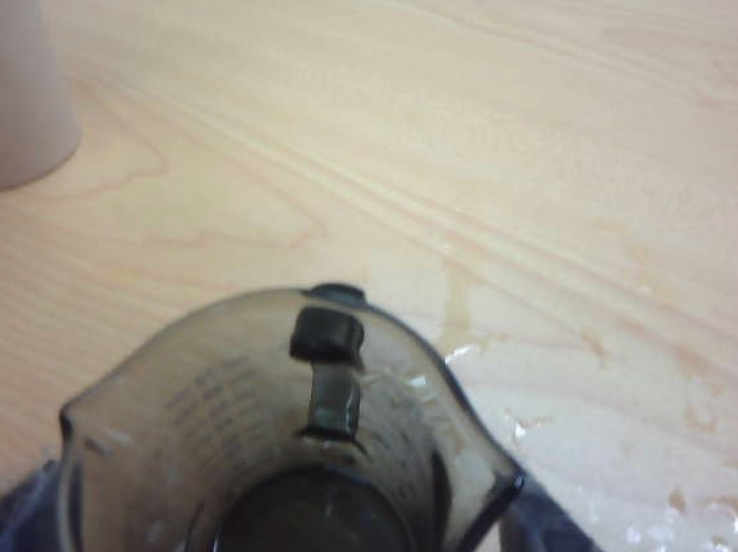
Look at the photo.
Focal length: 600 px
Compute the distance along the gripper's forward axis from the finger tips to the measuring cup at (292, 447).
Looks like 0.030 m.

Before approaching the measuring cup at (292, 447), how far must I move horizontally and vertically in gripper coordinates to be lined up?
It's 0.002 m to the left and 0.032 m down in the gripper's frame.

